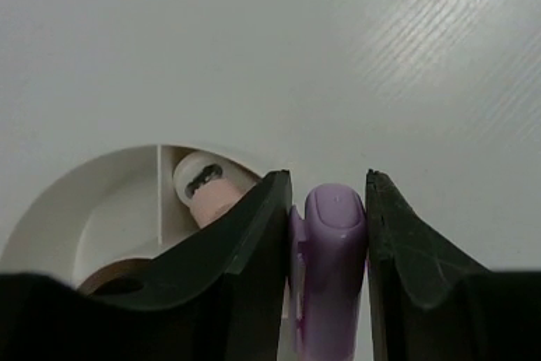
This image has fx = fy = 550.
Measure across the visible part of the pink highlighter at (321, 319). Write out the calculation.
Physical size ≈ 1.7 cm
Endpoints: (292, 320), (356, 319)
Size in pixels = √((356 − 292)² + (320 − 319)²) = 64 px
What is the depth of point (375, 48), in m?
0.329
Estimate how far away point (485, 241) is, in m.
0.323
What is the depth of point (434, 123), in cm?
32.6
